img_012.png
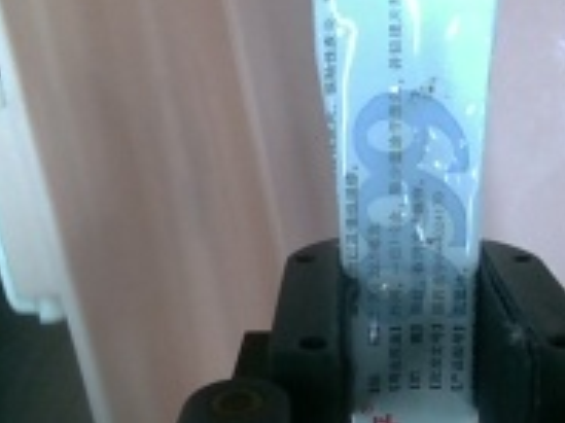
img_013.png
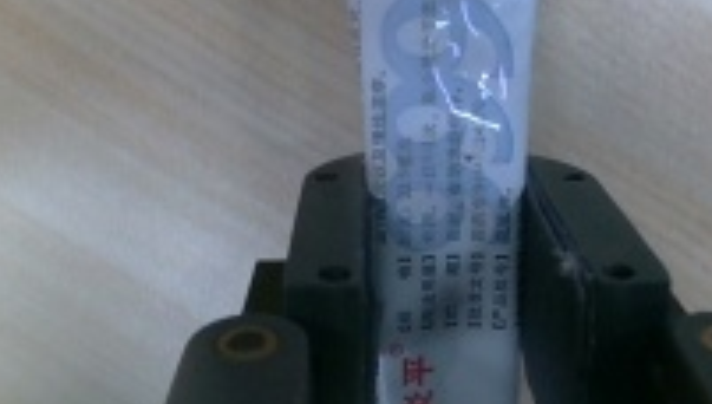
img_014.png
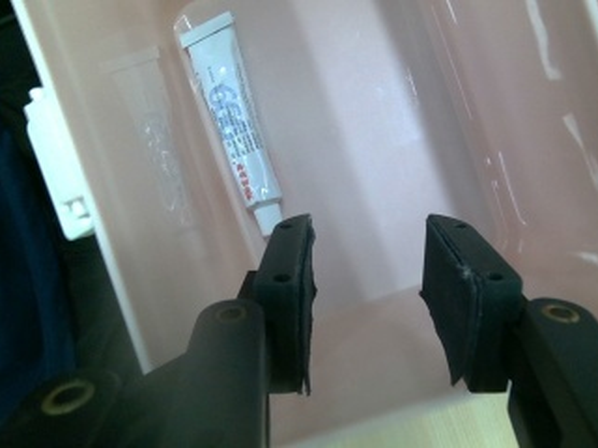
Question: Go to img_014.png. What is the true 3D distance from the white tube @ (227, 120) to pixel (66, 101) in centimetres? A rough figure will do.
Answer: 12

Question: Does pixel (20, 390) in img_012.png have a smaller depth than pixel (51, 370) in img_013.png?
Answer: No.

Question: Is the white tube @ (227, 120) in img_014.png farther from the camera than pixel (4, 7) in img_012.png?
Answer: Yes.

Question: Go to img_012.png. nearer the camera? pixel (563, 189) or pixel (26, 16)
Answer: pixel (26, 16)

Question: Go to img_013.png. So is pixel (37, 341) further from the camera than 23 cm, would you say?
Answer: No.

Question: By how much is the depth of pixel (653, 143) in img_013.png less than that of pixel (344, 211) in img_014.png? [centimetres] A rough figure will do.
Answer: 13

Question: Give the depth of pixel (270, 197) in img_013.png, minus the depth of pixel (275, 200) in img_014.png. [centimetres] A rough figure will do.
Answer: -13

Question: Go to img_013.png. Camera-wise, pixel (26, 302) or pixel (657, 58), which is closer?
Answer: pixel (657, 58)

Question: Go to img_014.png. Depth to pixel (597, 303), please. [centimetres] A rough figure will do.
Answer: 13

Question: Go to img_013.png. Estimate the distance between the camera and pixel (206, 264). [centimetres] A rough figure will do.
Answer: 13

